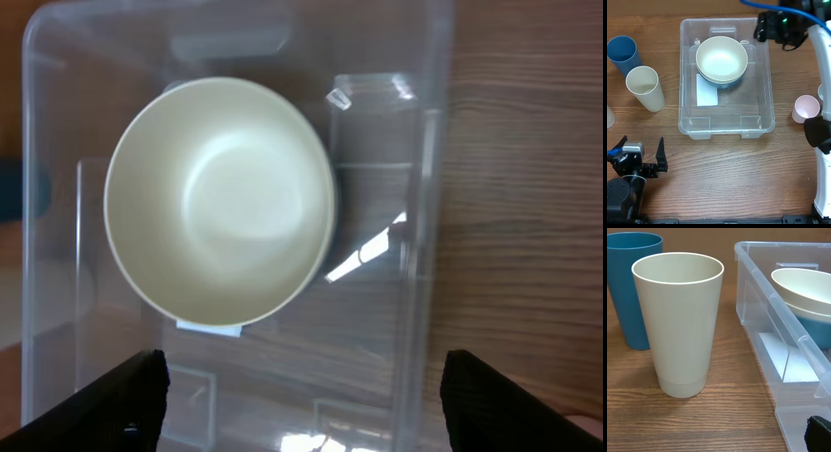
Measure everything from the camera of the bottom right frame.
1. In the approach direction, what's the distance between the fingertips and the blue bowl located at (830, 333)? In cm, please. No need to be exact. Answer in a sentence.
Projected onto the approach axis, the distance from the fingertips to the blue bowl located at (830, 333) comes to 22 cm.
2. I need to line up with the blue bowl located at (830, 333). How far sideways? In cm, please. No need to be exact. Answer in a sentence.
The off-center distance of the blue bowl located at (830, 333) from the gripper centerline is 19 cm right.
